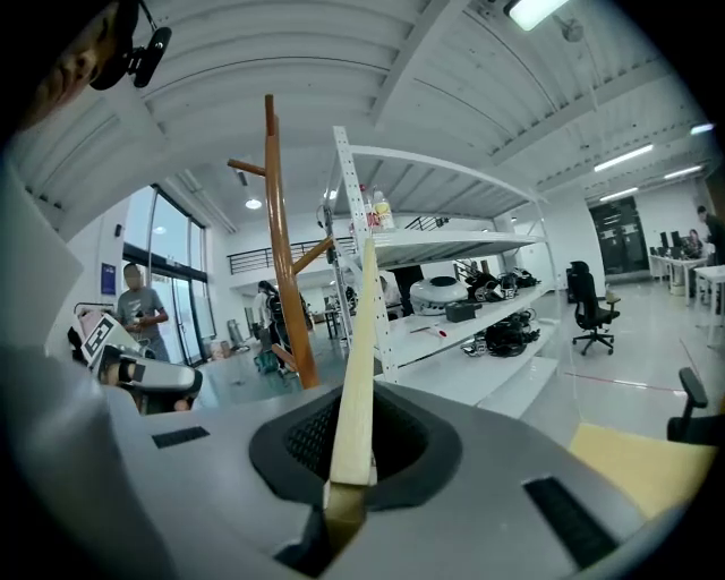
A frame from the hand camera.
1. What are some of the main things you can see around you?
Shelving, a wooden stand, office chairs, people, desks
2. which is deeper the point at (478, 193) or the rack seen at (278, 227)
Format: JSON
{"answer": "point at (478, 193)"}
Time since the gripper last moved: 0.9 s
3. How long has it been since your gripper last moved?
It has been 0.9 s since the gripper last moved.
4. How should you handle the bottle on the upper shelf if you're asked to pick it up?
Grip it gently around its body and keep it upright so that it doesn't tip or spill.
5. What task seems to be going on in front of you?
The exact task isn't clear, but you seem to be near a brown wooden stand with pegs in a workshop or office.
6. how far is it the point at (344, 309) to the rack seen at (278, 227)
Report lengths in centimetres. Format: JSON
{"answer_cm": 82.1}
7. Estimate depth: the point at (344, 309). Report lengths in centimetres. Format: JSON
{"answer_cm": 104.9}
8. Please tell me the depth of the point at (491, 383) as seen from the camera. Report lengths in centimetres. Format: JSON
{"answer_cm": 74.0}
